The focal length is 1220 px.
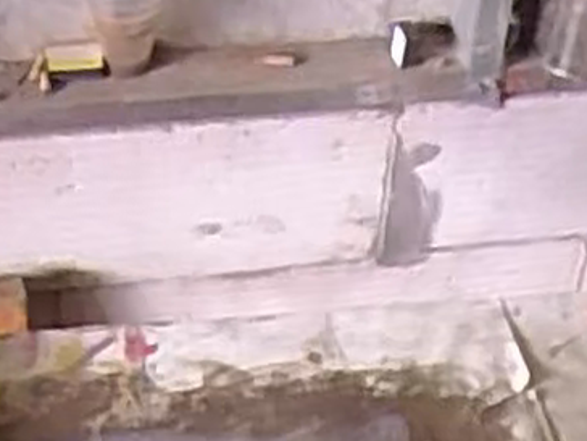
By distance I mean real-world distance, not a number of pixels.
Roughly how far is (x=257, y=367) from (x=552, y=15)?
2.041 ft

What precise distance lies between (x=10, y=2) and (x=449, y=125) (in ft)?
1.467

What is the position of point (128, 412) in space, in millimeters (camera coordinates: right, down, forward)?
(-88, 102, 658)

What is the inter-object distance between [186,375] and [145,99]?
19.92 inches

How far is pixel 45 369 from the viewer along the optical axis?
67.7 centimetres

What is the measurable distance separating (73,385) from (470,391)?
0.716 ft

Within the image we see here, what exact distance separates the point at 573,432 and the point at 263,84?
0.577 metres

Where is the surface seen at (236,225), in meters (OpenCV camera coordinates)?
(-0.059, 0.005, 1.254)

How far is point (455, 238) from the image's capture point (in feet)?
4.368

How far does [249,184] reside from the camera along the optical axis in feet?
4.034

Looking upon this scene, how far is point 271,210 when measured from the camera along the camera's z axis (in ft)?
4.126

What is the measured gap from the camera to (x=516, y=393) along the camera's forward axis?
26.89 inches

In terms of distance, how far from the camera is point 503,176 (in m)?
1.299

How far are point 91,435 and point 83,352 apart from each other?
0.056m

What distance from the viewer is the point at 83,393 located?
2.181 ft

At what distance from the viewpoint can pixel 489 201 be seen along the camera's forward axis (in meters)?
1.312

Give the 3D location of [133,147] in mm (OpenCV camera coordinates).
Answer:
(-153, -69, 1162)

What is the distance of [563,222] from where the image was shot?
1357mm
